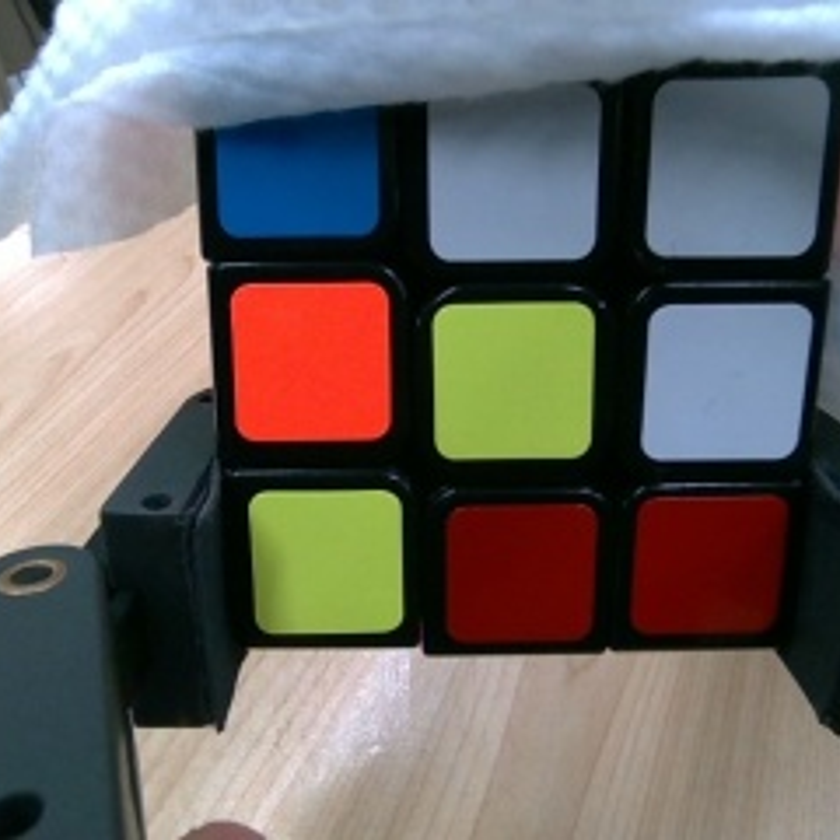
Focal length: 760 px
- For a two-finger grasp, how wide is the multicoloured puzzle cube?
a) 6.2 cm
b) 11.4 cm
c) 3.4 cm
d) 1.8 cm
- a
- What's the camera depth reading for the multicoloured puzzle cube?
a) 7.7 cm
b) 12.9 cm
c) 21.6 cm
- a
